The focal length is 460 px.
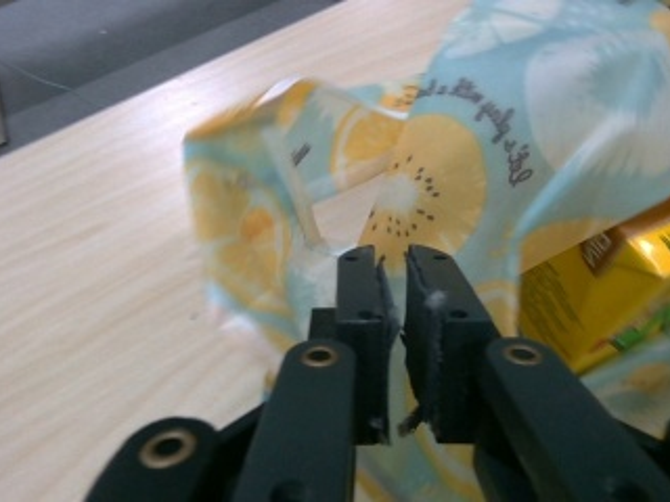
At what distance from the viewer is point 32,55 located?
204.5 cm

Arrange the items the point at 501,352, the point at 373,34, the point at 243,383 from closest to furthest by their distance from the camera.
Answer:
the point at 501,352, the point at 243,383, the point at 373,34

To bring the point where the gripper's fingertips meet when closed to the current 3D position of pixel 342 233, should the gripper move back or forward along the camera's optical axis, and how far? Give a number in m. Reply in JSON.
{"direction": "forward", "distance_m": 0.154}

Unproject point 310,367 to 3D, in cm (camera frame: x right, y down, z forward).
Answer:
(-0.4, 1.7, 6.8)

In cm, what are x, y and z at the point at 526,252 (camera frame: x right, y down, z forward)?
(4.8, 0.0, 11.2)

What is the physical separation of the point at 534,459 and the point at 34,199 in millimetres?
377

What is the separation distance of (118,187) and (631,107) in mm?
311

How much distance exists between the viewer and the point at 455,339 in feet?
0.250

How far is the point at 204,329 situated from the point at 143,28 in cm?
215.3

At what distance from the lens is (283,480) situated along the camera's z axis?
4.9cm

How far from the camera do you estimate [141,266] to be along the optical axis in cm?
28.2

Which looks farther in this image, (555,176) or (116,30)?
(116,30)

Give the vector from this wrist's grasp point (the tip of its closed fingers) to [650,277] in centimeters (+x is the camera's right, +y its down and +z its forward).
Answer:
(7.1, 0.0, 0.6)

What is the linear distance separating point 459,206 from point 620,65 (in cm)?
4.5

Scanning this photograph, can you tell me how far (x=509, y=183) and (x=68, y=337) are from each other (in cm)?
26.1

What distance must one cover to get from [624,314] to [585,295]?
0.014 m

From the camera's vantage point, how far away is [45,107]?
1.819 m

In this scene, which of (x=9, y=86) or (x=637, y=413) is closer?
(x=637, y=413)

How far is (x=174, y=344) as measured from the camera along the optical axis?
24.9 centimetres

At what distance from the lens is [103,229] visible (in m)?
0.306

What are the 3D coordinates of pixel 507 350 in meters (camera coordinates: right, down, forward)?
(0.027, 0.016, 0.070)

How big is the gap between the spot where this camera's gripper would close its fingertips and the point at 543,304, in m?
0.087

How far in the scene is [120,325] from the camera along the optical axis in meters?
0.263

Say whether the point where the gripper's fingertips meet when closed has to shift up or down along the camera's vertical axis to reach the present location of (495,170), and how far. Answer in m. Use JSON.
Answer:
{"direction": "up", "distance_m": 0.026}

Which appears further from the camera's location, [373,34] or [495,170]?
[373,34]

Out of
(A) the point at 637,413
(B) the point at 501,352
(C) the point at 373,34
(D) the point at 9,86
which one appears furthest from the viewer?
(D) the point at 9,86

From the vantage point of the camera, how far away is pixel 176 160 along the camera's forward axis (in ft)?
1.065
